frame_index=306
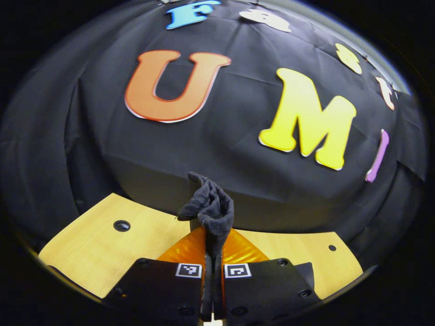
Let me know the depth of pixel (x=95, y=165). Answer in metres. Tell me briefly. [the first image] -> Looking through the camera, pixel (x=95, y=165) is about 0.419 m away.
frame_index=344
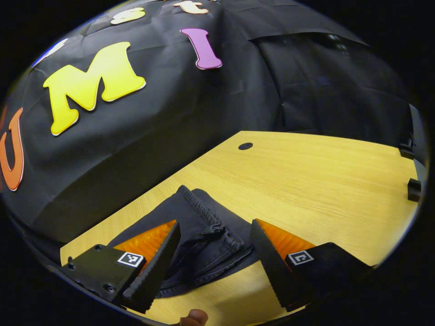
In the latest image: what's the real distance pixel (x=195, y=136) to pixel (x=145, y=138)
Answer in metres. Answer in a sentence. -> In the real scene, pixel (x=195, y=136) and pixel (x=145, y=138) are separated by 0.202 m, point to point.
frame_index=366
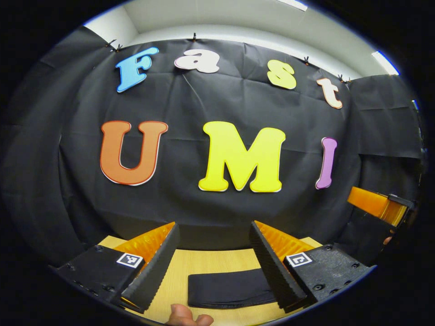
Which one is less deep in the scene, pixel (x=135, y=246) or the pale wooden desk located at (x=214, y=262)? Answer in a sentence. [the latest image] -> Between pixel (x=135, y=246) and the pale wooden desk located at (x=214, y=262), the one that comes first in depth is pixel (x=135, y=246).
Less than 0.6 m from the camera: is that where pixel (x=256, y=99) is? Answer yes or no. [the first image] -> yes
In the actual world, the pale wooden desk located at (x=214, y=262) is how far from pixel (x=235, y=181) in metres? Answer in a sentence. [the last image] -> Going straight from the pale wooden desk located at (x=214, y=262) to pixel (x=235, y=181) covers 0.452 m.
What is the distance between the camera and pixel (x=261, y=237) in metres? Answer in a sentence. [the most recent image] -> Seen from the camera, pixel (x=261, y=237) lies at a depth of 0.099 m.
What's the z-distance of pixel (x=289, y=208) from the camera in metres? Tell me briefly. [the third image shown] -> The distance between the lens and pixel (x=289, y=208) is 0.604 m.
